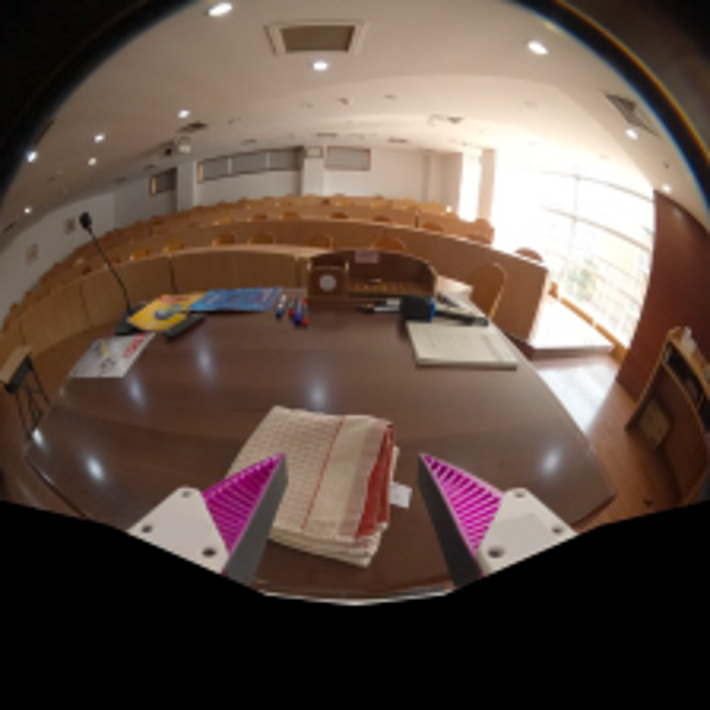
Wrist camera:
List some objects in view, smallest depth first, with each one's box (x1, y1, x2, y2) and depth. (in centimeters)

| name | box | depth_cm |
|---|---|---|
| folded beige cloth | [231, 406, 396, 567] | 28.2 |
| open notebook | [406, 320, 517, 371] | 62.0 |
| black microphone | [79, 212, 139, 336] | 62.0 |
| yellow book | [130, 292, 203, 333] | 74.1 |
| wooden desk organizer | [307, 250, 437, 301] | 79.8 |
| blue book | [190, 288, 282, 311] | 82.0 |
| wooden chair | [466, 263, 507, 320] | 202.1 |
| wooden chair | [307, 235, 333, 250] | 264.9 |
| wooden chair | [371, 235, 406, 254] | 266.2 |

